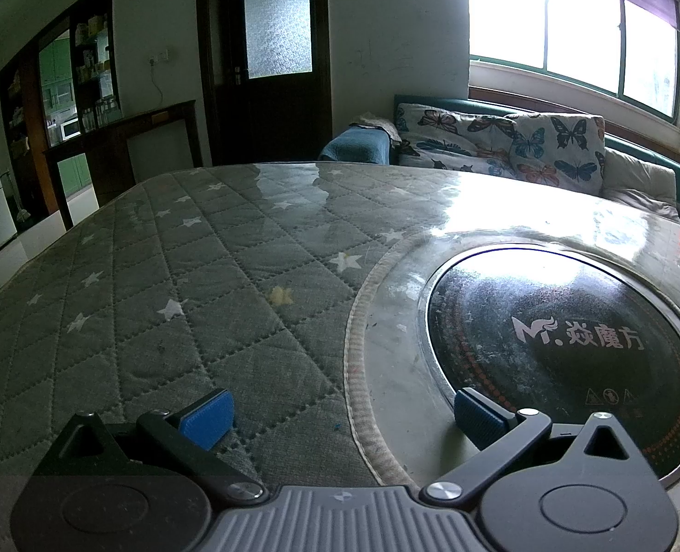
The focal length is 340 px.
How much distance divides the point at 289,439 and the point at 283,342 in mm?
62

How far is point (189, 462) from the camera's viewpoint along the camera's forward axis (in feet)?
0.22

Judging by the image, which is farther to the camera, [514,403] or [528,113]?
[528,113]

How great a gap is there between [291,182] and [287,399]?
0.33m

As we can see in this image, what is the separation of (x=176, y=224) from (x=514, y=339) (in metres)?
0.33

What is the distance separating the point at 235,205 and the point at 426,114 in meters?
1.52

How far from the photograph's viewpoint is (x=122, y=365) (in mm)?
168

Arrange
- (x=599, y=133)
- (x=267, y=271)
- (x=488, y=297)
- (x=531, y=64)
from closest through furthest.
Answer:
(x=488, y=297) < (x=267, y=271) < (x=599, y=133) < (x=531, y=64)

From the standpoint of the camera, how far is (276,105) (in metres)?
2.11

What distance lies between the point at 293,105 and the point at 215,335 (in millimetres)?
2224

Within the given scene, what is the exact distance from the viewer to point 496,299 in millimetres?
218

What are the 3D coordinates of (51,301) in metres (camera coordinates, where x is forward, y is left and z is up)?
(0.229, 0.262, -0.014)

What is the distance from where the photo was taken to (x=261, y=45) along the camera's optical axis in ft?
6.58

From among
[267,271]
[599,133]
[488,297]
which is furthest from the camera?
[599,133]

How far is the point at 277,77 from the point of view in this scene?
201.1cm

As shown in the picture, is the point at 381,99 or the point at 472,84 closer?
the point at 381,99

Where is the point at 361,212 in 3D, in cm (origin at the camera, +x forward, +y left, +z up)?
(33.5, -2.1, 6.3)

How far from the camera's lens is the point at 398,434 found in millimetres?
137

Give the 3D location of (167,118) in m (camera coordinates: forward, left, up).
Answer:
(1.776, 1.059, 1.005)

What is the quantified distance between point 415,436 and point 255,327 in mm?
109

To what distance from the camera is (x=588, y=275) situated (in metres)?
0.24

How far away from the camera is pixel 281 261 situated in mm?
260

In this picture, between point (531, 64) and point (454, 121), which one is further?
point (531, 64)
